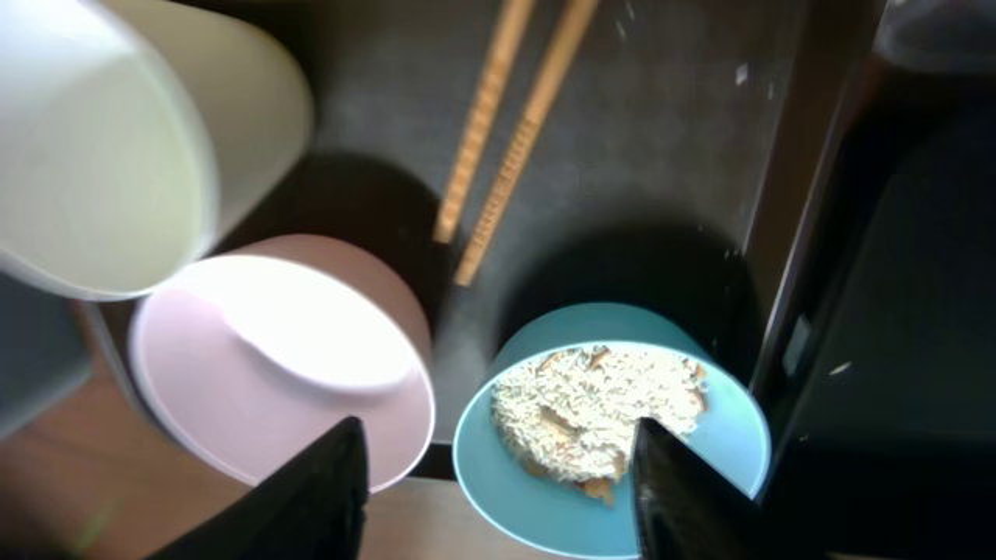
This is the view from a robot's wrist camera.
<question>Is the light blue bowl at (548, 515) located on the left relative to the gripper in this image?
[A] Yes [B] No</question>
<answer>B</answer>
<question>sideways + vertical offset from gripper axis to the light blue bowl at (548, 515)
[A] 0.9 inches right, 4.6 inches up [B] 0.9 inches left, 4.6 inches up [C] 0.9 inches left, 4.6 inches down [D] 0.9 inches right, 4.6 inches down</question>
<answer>D</answer>
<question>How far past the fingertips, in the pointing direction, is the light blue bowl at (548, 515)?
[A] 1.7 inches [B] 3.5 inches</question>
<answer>B</answer>
